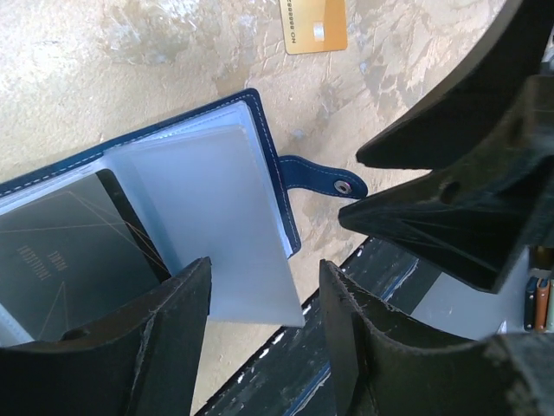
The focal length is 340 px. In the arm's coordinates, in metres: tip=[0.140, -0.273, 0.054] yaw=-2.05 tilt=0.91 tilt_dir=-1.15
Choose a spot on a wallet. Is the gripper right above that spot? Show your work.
Wallet: pixel (204, 179)
Spot straight below the gripper: (263, 266)
Offset right in the picture ≈ -0.022 m
Offset up in the picture ≈ 0.038 m
Picture right, in the arm's axes = (cos(yaw), sin(yaw)) = (cos(-2.05), sin(-2.05)) = (-0.461, -0.887)
Picture up, in the arm's axes = (-sin(yaw), cos(yaw)) = (0.887, -0.461)
Move = offset right × picture right + offset up × picture up = -0.022 × (-0.461, -0.887) + 0.038 × (0.887, -0.461) = (0.044, 0.002) m
Target = tip + move = (0.140, -0.273) + (0.044, 0.002) = (0.184, -0.271) m
Distance to move = √(0.044² + 0.002²) = 0.044 m
Lined up (within 0.02 m)? 0.044 ≥ 0.02, so no
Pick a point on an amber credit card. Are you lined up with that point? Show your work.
Amber credit card: pixel (314, 23)
Spot straight below the gripper: (263, 266)
Offset right in the picture ≈ 0.067 m
Offset up in the picture ≈ 0.124 m
Picture right, in the arm's axes = (cos(yaw), sin(yaw)) = (cos(-2.05), sin(-2.05)) = (-0.461, -0.887)
Picture up, in the arm's axes = (-sin(yaw), cos(yaw)) = (0.887, -0.461)
Move = offset right × picture right + offset up × picture up = 0.067 × (-0.461, -0.887) + 0.124 × (0.887, -0.461) = (0.079, -0.117) m
Target = tip + move = (0.140, -0.273) + (0.079, -0.117) = (0.219, -0.390) m
Distance to move = √(0.079² + (-0.117)²) = 0.141 m
Lined up (within 0.02 m)? 0.141 ≥ 0.02, so no
